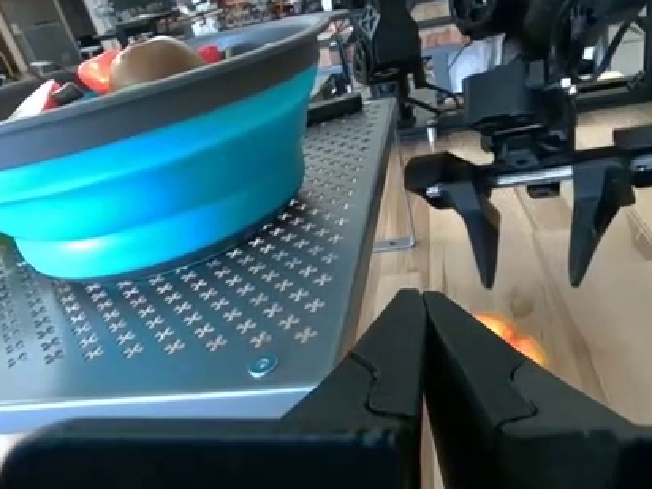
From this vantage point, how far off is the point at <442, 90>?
The point at <442, 90> is at a depth of 81.2 cm.
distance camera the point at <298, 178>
The range from the camera to the point at <298, 178> is 26.1 cm.
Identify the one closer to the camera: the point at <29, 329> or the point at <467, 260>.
Looking at the point at <29, 329> and the point at <467, 260>, what sits nearer the lens is the point at <29, 329>.
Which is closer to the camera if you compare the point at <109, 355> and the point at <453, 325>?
Between the point at <109, 355> and the point at <453, 325>, the lens is nearest to the point at <453, 325>.
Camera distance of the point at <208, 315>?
Looking through the camera, the point at <208, 315> is about 19.9 cm away.
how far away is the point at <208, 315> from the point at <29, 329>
The Euclidean distance from the point at <29, 329> to the point at <208, 315> measures 8.2 cm.
